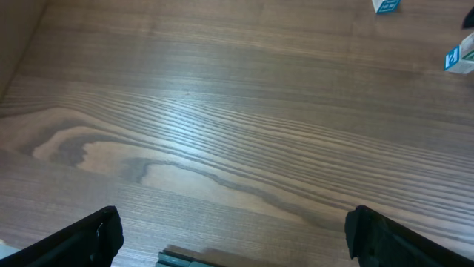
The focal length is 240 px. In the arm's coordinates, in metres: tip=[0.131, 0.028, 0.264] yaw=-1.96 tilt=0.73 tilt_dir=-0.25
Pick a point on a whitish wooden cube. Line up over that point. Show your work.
Whitish wooden cube: at (456, 65)
Spot straight below the gripper: (258, 205)
Gap right in the image ≈ 0.301 m
Gap up in the image ≈ 0.206 m
Image right, in the arm's axes = (cos(yaw), sin(yaw)) = (cos(-1.96), sin(-1.96)) = (-0.379, -0.925)
Image up, in the arm's axes = (-sin(yaw), cos(yaw)) = (0.925, -0.379)
Move = gap right · image right + gap up · image up = 0.301 · (-0.379, -0.925) + 0.206 · (0.925, -0.379) = (0.076, -0.356) m
Target = tip + move = (0.131, 0.028) + (0.076, -0.356) = (0.207, -0.328) m
Distance to move = √(0.076² + (-0.356)²) = 0.364 m
Lined up before moving (within 0.02 m)? 0.364 ≥ 0.02, so no
